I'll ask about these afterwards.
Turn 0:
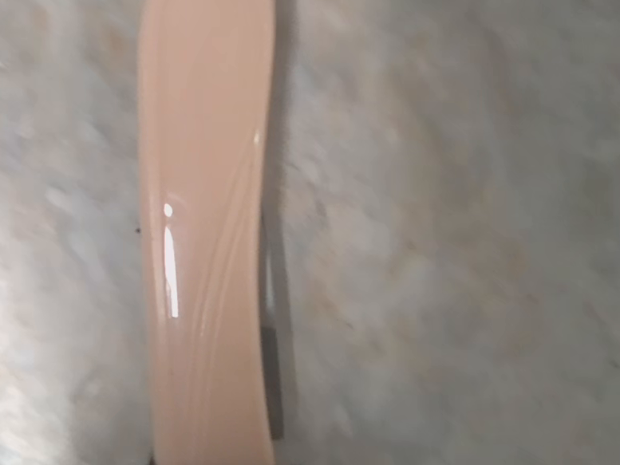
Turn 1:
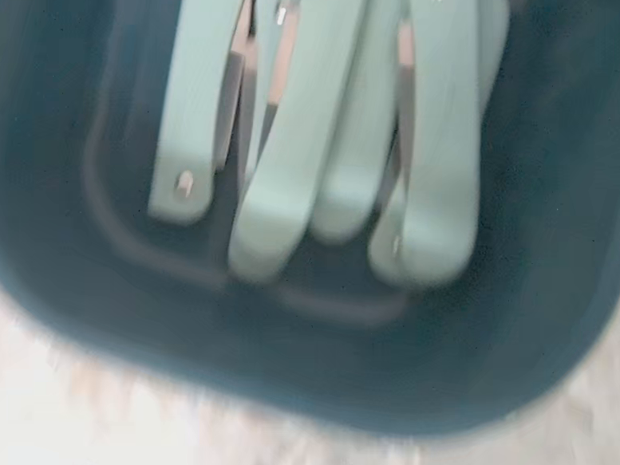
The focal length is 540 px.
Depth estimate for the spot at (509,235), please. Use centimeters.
Around 17.2 cm.
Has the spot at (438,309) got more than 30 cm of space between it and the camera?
No.
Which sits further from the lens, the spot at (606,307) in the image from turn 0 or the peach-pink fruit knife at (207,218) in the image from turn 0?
The spot at (606,307) in the image from turn 0.
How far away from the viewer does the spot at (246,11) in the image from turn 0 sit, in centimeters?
Around 8.6 cm.
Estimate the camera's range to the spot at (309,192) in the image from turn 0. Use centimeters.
Around 10.3 cm.
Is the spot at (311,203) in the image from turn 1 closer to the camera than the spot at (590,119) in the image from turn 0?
No.
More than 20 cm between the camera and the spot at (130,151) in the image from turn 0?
No.
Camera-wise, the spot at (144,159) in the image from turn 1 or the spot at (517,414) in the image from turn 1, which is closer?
The spot at (517,414) in the image from turn 1.
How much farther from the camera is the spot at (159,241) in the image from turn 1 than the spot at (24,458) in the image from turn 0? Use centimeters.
9.5 cm.
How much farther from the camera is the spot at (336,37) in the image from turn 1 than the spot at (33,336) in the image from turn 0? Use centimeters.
8.1 cm.
